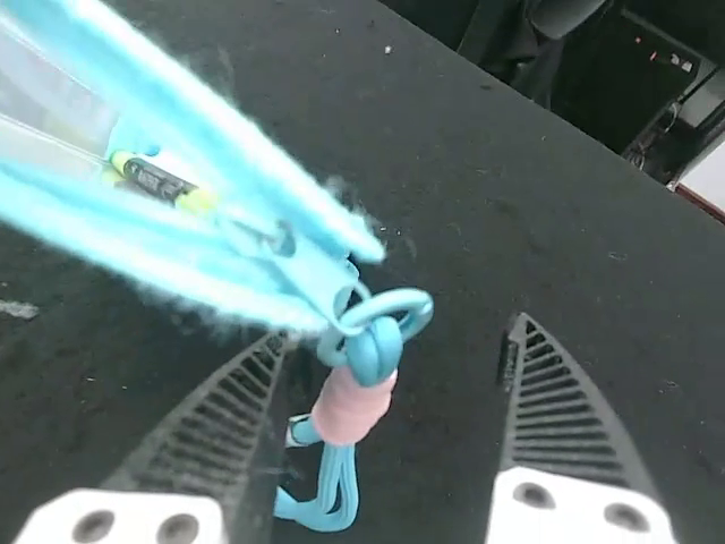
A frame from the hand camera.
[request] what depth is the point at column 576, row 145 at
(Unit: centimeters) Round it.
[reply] 39 cm
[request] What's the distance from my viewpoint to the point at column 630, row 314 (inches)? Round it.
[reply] 12 in
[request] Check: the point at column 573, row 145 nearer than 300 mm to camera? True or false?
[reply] false
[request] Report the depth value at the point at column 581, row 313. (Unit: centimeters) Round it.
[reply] 30 cm
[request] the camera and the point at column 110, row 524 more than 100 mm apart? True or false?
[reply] false
